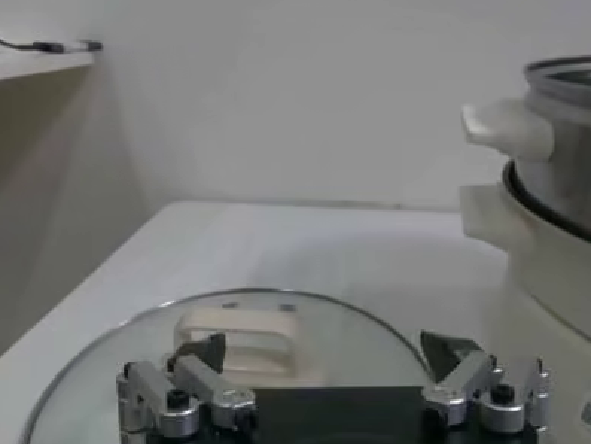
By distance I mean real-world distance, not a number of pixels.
Euclidean the point at 352,309–the point at 213,64 ... 390 millimeters.
the point at 85,225 depth (from camera) ... 774 millimeters.
the point at 570,106 distance to camera ... 246 millimeters.
the point at 352,309 depth from viewpoint ... 444 millimeters.
distance camera to the point at 213,64 ... 653 millimeters.
